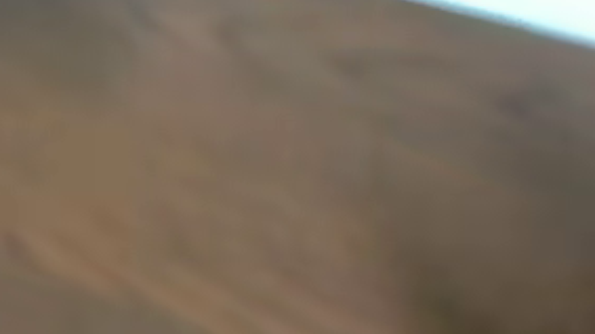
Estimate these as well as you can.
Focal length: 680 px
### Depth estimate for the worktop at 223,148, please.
Around 19.2 in

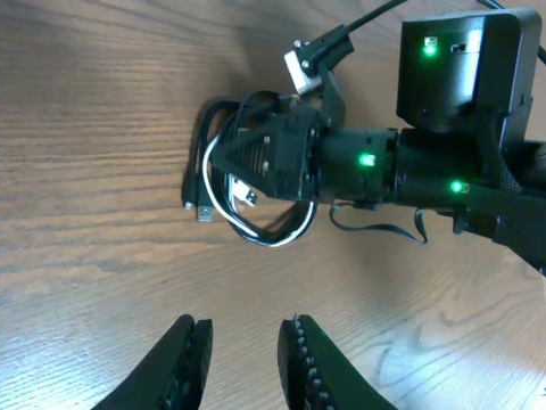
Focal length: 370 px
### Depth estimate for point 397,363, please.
Around 19.2 in

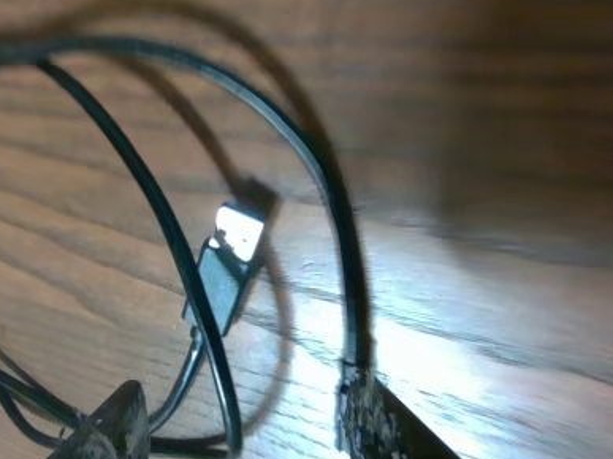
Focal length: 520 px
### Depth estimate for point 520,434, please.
Around 5.0 in

